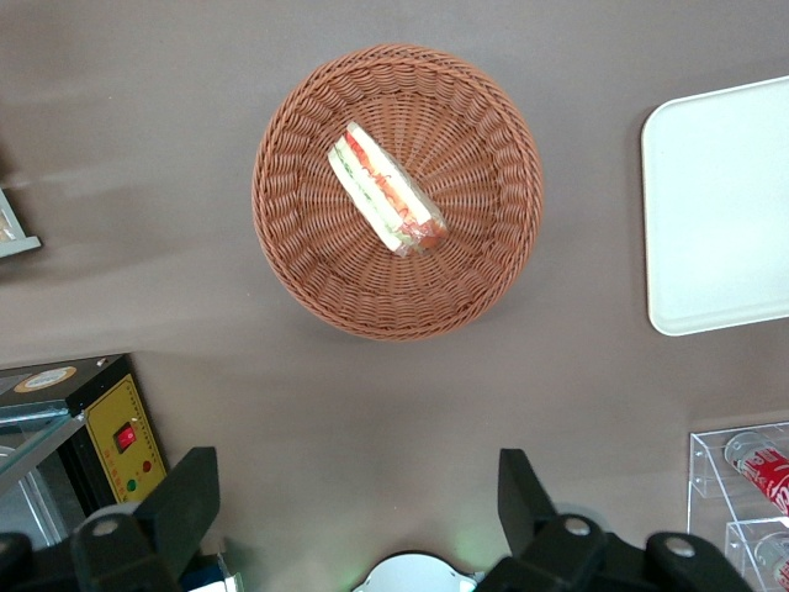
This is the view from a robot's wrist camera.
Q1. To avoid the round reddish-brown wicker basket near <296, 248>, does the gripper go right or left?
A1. Right.

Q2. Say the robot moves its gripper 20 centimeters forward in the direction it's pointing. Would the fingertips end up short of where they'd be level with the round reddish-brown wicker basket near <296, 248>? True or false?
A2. True.

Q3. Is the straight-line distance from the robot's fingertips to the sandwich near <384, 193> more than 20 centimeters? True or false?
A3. True.

